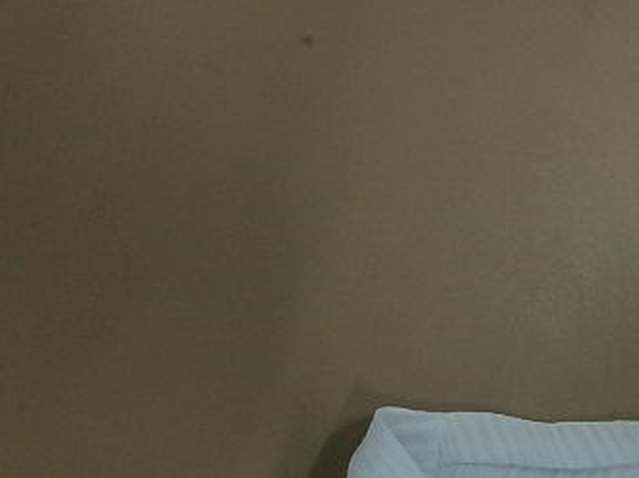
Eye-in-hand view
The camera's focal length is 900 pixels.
The picture puts the spot at (374, 358) at a depth of 27.3 centimetres.
Checking the spot at (413, 329) against the spot at (626, 60), the one with less depth is the spot at (413, 329).
In this image, the depth of the spot at (200, 300) is roughly 26.4 centimetres.
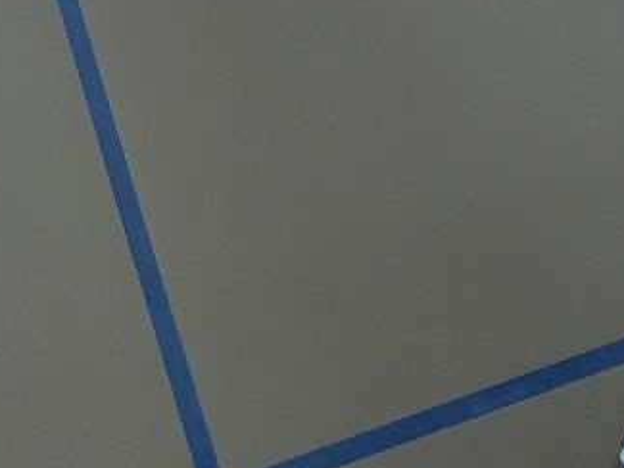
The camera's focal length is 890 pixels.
The picture puts the spot at (166, 315) at a depth of 40.5 centimetres.
In this image, the depth of the spot at (553, 190) is roughly 40.5 centimetres.
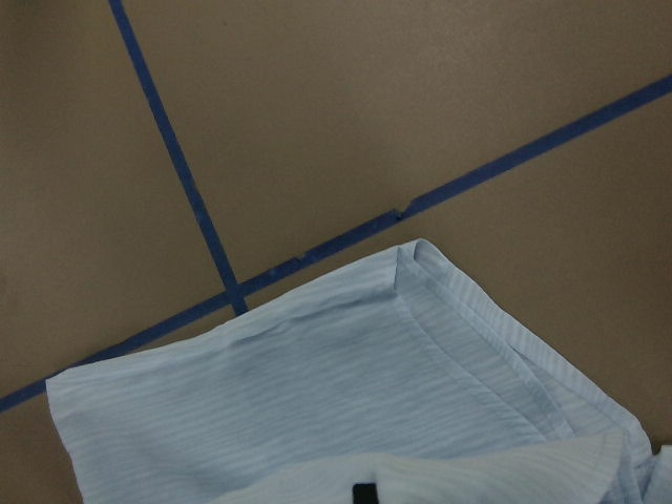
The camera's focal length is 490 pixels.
The picture puts the spot at (501, 224) at a depth of 30.5 centimetres.
In this image, the depth of the spot at (355, 438) is roughly 31.3 centimetres.
